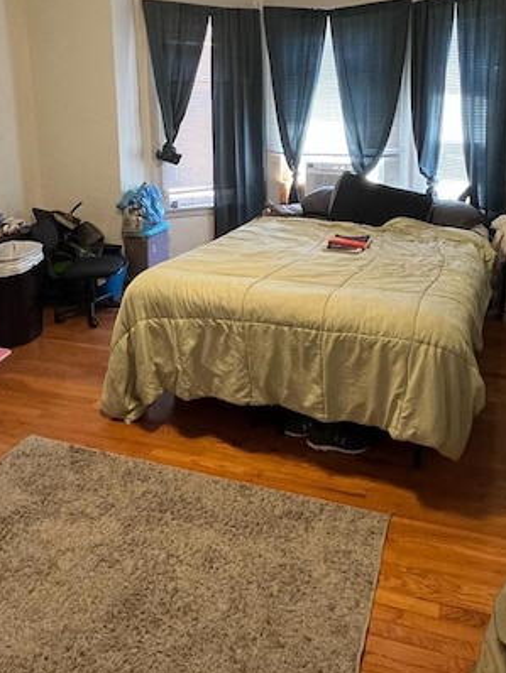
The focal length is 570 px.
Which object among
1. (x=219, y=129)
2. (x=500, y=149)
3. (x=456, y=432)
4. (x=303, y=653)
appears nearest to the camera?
(x=303, y=653)

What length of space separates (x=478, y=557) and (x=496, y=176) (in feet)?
8.91

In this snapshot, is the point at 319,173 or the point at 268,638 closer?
the point at 268,638

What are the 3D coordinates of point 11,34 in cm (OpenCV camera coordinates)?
(-184, -232, 401)

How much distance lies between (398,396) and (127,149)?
3.08 metres

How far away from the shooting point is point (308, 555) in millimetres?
2105

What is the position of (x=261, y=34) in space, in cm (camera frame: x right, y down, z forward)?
(8, -260, 444)

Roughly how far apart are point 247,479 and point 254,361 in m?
0.48

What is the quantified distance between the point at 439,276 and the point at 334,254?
0.65 meters

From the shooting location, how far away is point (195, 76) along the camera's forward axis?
4.43 meters

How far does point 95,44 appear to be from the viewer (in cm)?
399

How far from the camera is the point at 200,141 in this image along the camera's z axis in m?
4.70

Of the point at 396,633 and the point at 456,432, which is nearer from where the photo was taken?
the point at 396,633

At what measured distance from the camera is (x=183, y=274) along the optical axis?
2702 mm

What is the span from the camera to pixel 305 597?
76.7 inches

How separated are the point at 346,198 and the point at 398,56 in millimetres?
1228

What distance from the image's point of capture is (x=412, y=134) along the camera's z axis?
4.31 meters

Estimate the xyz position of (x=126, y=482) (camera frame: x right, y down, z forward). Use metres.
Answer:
(-0.50, 0.54, 2.47)

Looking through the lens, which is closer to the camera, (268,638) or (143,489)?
(268,638)

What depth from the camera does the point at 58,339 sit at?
3.84 m

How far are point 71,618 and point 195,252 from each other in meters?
1.78

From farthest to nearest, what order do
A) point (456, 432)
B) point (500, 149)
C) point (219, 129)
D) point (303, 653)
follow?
1. point (219, 129)
2. point (500, 149)
3. point (456, 432)
4. point (303, 653)

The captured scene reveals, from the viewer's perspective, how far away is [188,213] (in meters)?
4.88
